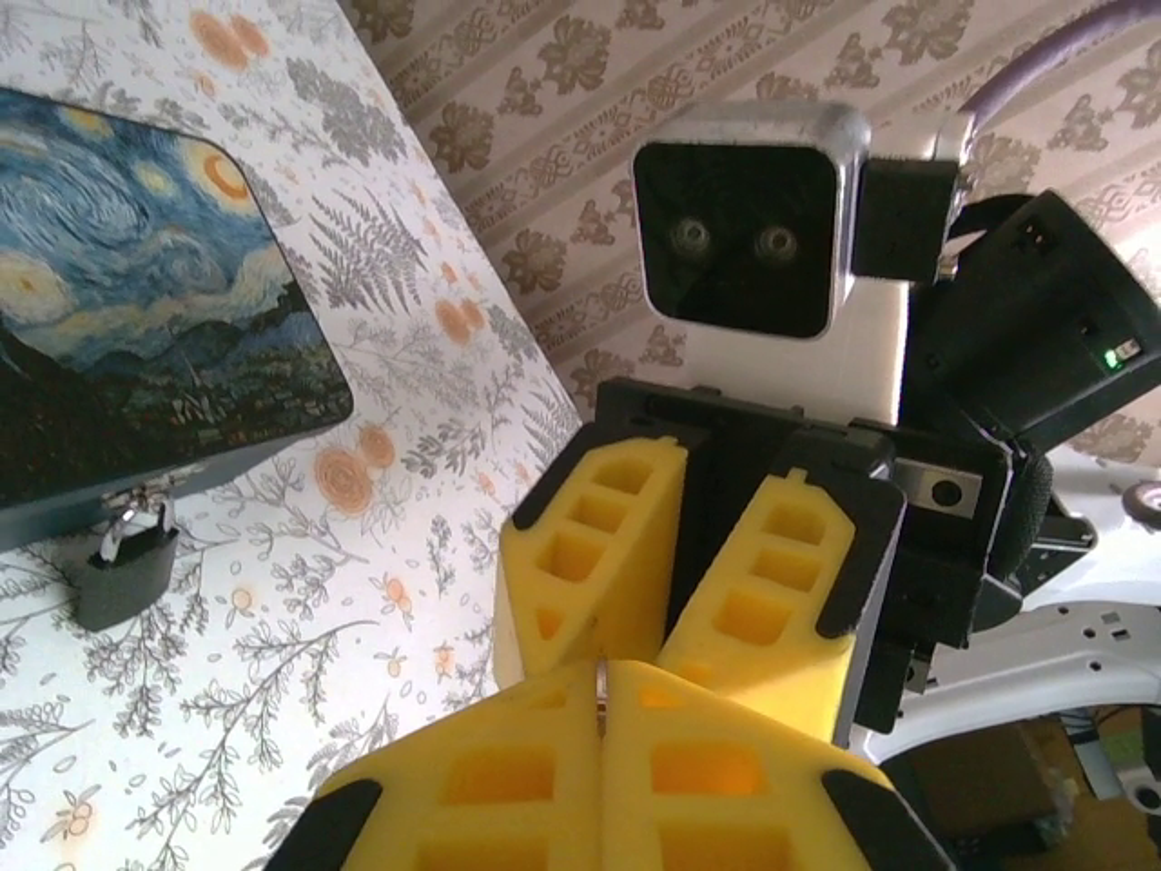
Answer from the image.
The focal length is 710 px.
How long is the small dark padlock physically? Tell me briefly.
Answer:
The maximum extent of the small dark padlock is roughly 48mm.
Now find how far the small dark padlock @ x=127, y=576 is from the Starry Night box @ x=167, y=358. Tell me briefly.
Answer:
Between the Starry Night box @ x=167, y=358 and the small dark padlock @ x=127, y=576, the distance is 75mm.
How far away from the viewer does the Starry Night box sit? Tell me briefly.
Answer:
From the viewpoint of this photo, the Starry Night box is 225mm away.
